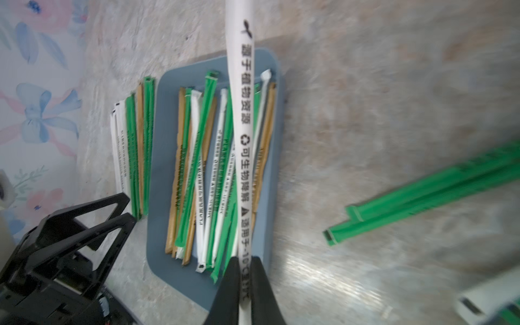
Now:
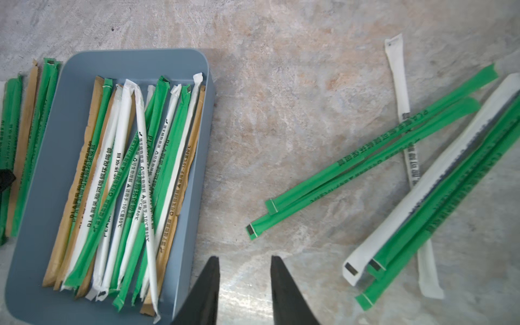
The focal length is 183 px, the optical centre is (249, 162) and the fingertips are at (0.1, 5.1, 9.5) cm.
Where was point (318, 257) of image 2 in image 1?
[418, 278]
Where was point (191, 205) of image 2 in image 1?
[267, 205]
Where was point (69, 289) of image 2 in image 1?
[180, 258]
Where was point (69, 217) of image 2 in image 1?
[175, 206]
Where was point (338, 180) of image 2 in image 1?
[457, 191]
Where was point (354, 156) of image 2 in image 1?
[491, 159]
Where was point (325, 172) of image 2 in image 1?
[434, 179]
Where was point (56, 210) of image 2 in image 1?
[166, 199]
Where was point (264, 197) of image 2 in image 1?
[344, 202]
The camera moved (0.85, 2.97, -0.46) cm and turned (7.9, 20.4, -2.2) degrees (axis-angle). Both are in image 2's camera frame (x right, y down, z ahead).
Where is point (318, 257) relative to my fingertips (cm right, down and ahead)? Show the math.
In image 1: (418, 278)
Lens distortion: small
Without the rotation = (418, 278) rotated by (-7.9, -20.4, 2.2) degrees = (329, 290)
Parallax in y = 290 - 257 = 33 px
Pixels from centre = 290 - 162 = 128 px
Depth = (focal length × move down - pixels from centre × move ahead) / parallax = (183 × 2.97 - 128 × (-0.46)) / 33 = (543.51 - (-58.88)) / 33 = 602.39 / 33 = 18.3 cm
Right of the camera ≈ 7.0 cm
Down from the camera ≈ 8.9 cm
From the fingertips = (right, down, depth) - fingertips = (7.0, 8.9, 18.3) - (0.1, 5.1, 9.5) = (6.9, 3.8, 8.8) cm
Between the fingers? no
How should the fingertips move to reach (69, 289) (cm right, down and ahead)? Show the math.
In image 1: (180, 258)
Lens distortion: small
Without the rotation = (180, 258) rotated by (-7.9, -20.4, 2.2) degrees = (69, 320)
Parallax in y = 320 - 289 = 31 px
Pixels from centre = 320 - 162 = 158 px
Depth = (focal length × move down - pixels from centre × move ahead) / parallax = (183 × 2.97 - 158 × (-0.46)) / 31 = (543.51 - (-72.68)) / 31 = 616.19 / 31 = 19.9 cm
Right of the camera ≈ -19.6 cm
Down from the camera ≈ 13.0 cm
From the fingertips = (right, down, depth) - fingertips = (-19.6, 13.0, 19.9) - (0.1, 5.1, 9.5) = (-19.7, 7.9, 10.4) cm
Between the fingers? no
